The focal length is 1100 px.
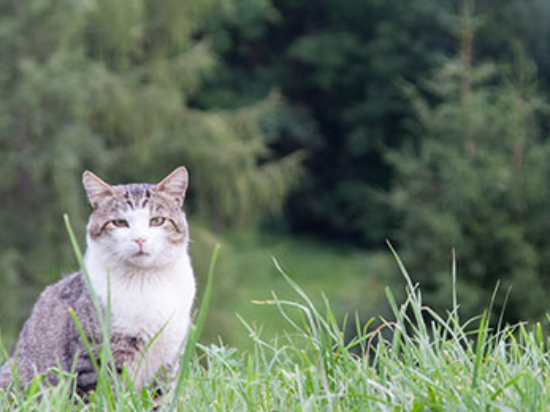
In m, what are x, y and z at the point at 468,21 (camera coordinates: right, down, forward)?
(1.85, -1.77, 10.41)

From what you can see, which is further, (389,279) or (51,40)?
(51,40)

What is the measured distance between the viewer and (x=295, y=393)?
2323 millimetres

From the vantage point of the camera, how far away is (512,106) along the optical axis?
10.3m

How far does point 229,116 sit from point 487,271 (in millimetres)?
8815

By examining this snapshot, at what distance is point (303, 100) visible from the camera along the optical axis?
30.2 m

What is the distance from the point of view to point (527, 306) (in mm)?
8760

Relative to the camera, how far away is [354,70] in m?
28.9

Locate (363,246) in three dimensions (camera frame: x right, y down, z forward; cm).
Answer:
(238, 108, 2931)

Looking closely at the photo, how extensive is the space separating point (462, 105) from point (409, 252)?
168cm

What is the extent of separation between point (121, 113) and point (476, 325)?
8.68m

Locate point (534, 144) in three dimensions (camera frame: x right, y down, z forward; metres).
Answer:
(2.46, -0.58, 10.26)

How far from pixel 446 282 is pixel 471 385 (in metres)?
6.70

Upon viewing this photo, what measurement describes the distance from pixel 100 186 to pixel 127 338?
48cm

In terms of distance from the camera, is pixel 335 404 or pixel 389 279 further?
pixel 389 279

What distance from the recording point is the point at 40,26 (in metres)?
15.1

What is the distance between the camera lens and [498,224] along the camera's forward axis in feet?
30.6

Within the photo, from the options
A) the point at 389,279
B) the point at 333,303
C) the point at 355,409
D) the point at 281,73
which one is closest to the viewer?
the point at 355,409

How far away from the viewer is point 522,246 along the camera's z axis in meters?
9.22

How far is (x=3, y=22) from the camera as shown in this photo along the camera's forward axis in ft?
48.4

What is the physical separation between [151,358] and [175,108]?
13.8 m

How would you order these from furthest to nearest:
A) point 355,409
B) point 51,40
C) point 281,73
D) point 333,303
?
1. point 281,73
2. point 51,40
3. point 333,303
4. point 355,409

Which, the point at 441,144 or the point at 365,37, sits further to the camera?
the point at 365,37
